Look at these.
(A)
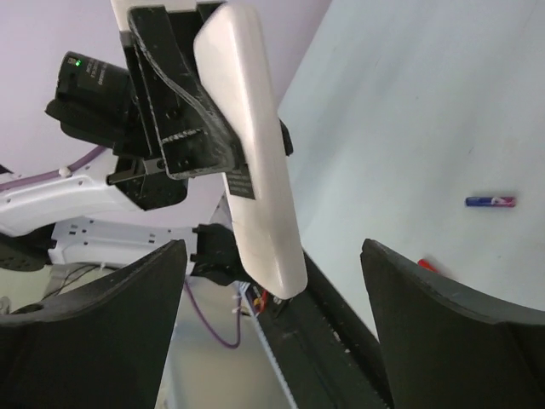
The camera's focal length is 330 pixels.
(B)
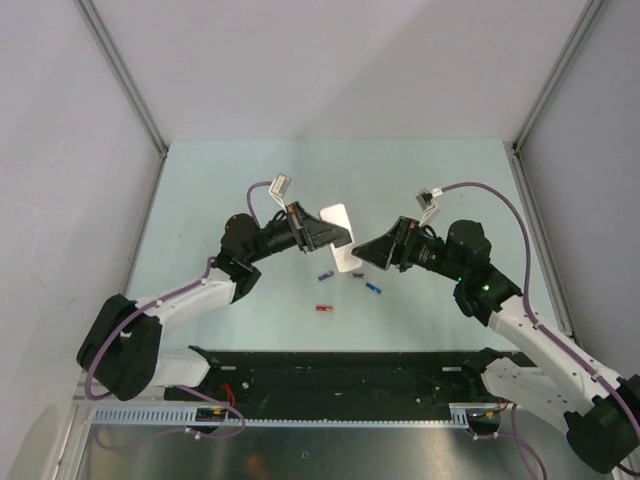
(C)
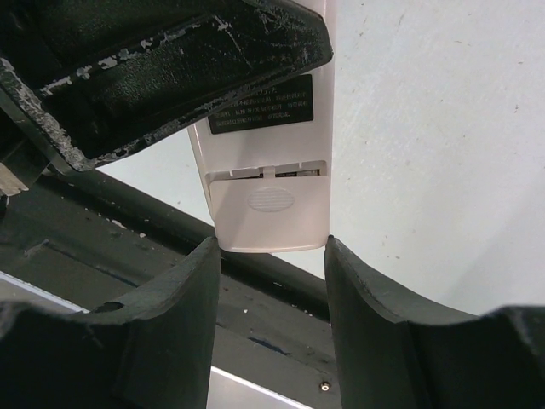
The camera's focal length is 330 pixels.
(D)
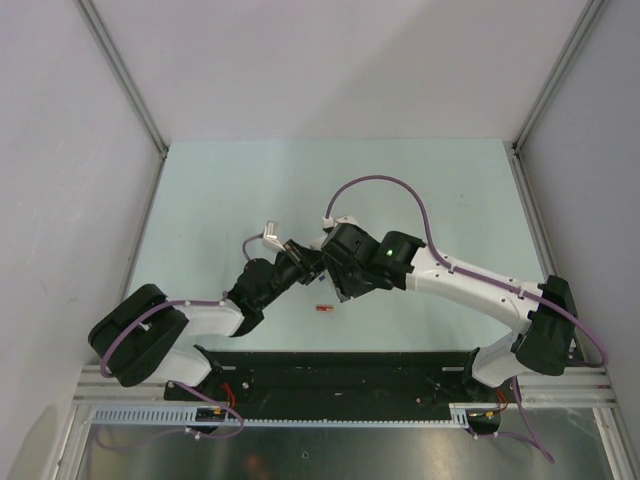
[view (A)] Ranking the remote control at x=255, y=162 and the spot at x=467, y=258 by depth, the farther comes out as the spot at x=467, y=258.
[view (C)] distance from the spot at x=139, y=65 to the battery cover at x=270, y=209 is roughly 72 mm
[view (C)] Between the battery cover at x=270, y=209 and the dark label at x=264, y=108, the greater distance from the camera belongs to the battery cover.
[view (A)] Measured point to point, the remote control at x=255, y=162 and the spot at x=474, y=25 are 409 mm apart.
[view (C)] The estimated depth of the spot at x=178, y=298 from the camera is 82 mm.
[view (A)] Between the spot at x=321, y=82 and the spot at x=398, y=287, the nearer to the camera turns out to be the spot at x=398, y=287.
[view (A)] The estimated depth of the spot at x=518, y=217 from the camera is 304 mm.
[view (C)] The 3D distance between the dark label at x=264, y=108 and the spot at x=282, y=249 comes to 63 mm.
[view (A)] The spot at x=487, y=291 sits 308 mm from the camera.
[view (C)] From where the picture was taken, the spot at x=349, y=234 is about 309 mm away.
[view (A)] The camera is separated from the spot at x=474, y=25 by 398 mm.
